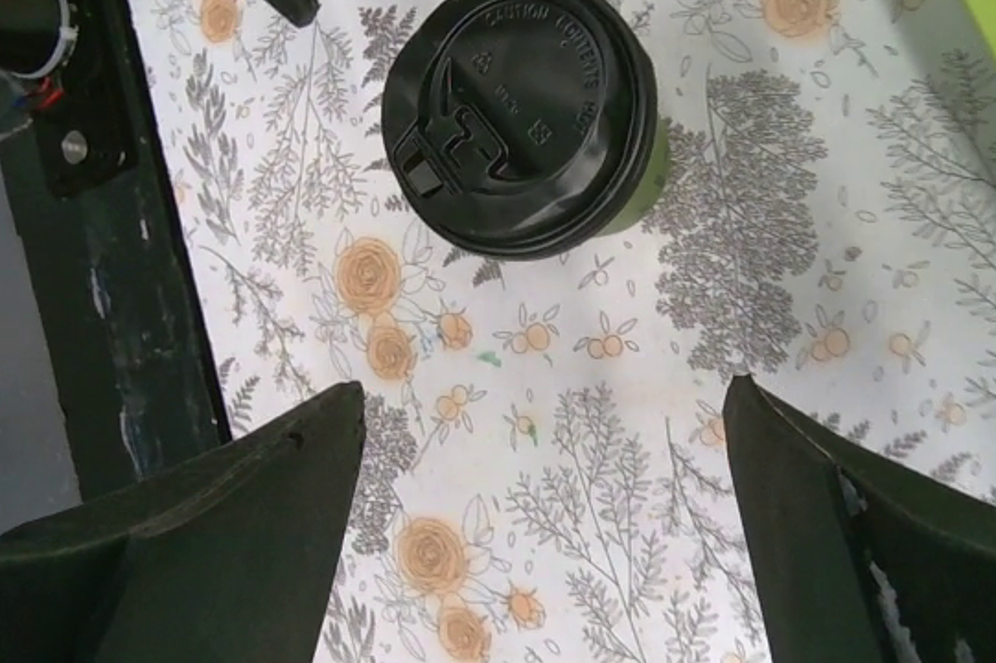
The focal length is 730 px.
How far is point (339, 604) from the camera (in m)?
0.389
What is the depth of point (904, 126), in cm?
28.7
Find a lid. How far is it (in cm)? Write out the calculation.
Location: (520, 96)
Edge pixels: (421, 217), (619, 19)
Apparent span = sqrt((619 - 421)^2 + (217 - 19)^2) = 280 px
Actual span: about 8.4 cm
Distance from the camera = focal length * actual span / apparent span = 730 * 8.4 / 280 = 21.9 cm
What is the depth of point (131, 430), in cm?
43.8
